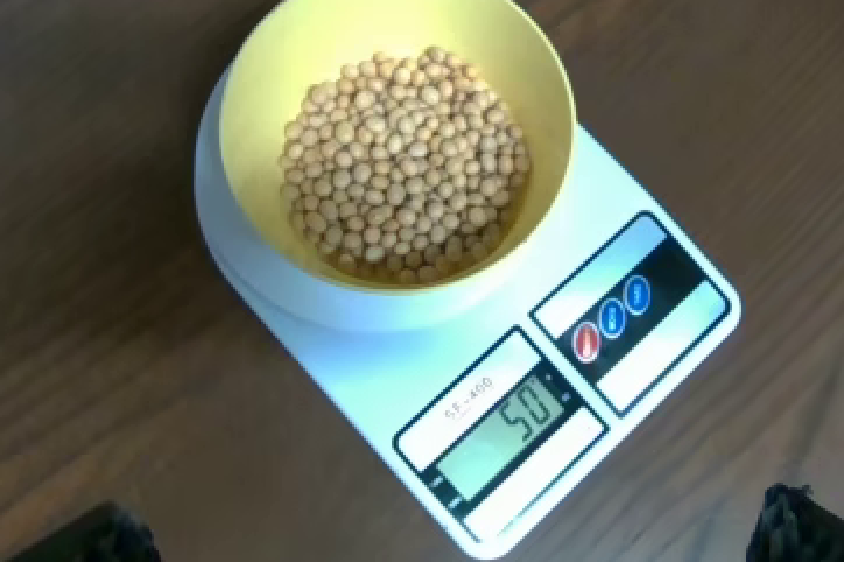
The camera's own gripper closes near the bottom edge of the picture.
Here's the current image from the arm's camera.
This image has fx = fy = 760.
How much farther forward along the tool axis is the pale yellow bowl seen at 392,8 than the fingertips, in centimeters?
Roughly 22.7 centimeters.
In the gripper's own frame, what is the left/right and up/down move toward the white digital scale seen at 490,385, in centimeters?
Go 1.5 centimeters right and 9.6 centimeters down.
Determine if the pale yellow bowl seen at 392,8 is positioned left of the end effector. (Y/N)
Y
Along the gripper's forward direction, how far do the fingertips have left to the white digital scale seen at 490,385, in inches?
About 7.0 inches, forward only.
